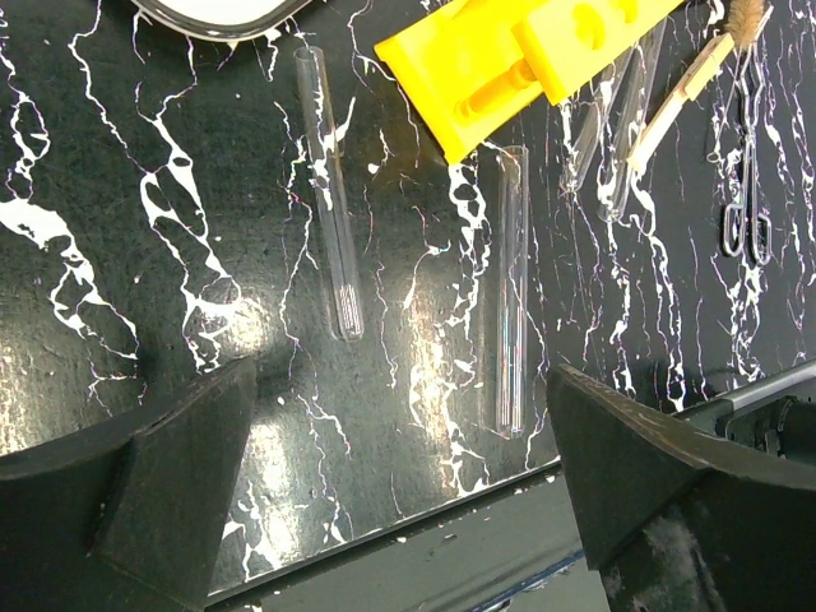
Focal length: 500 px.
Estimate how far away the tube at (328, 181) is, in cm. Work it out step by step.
True size ~ 15.5 cm
Opposite edges: (309, 45), (351, 340)
Size in pixels = sqrt((351 - 309)**2 + (340 - 45)**2) = 298 px
Distance = focal length * true size / size in pixels = 500 * 15.5 / 298 = 26.0 cm
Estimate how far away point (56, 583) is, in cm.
6.7
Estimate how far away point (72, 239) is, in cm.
20.5
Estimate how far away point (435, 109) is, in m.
0.280
